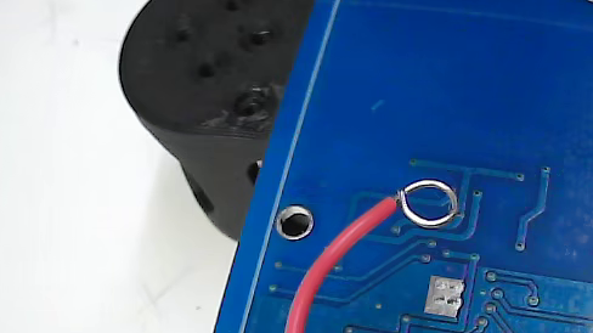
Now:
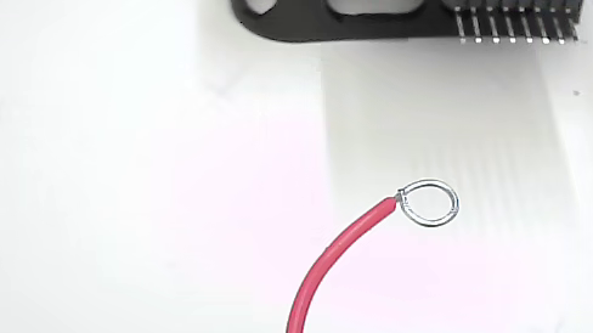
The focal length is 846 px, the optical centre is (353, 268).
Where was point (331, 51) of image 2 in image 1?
hidden
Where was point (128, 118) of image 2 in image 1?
[51, 311]
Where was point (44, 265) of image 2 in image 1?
out of view
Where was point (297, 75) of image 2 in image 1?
hidden
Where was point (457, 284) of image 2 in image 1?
out of view
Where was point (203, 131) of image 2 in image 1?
out of view
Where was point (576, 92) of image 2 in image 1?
out of view
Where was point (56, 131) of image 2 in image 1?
out of view
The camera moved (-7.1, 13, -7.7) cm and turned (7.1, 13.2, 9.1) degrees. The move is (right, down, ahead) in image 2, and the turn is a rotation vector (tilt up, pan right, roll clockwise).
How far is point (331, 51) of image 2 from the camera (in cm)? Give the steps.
Same point in image 1: hidden, so can't triangulate
Depth ≈ 32.9 cm
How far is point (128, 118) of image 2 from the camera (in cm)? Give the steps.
Same point in image 1: (51, 311)
Lens distortion: too large to triangulate
Depth ≈ 32.1 cm
